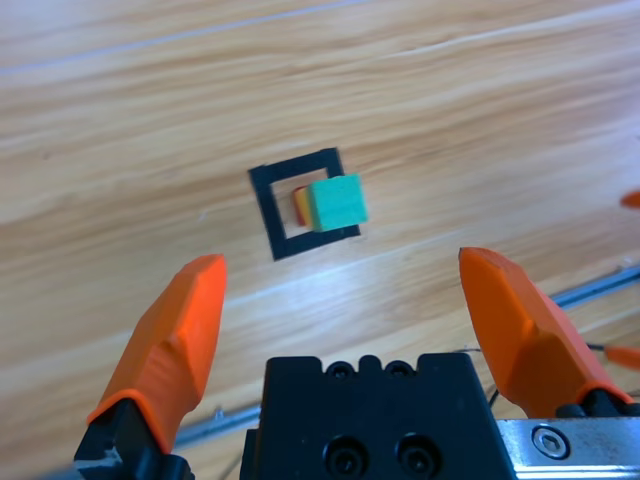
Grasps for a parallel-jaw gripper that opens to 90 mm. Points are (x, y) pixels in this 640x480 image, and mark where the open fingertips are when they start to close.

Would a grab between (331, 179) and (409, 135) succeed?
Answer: No

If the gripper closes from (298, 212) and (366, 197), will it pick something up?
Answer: Yes

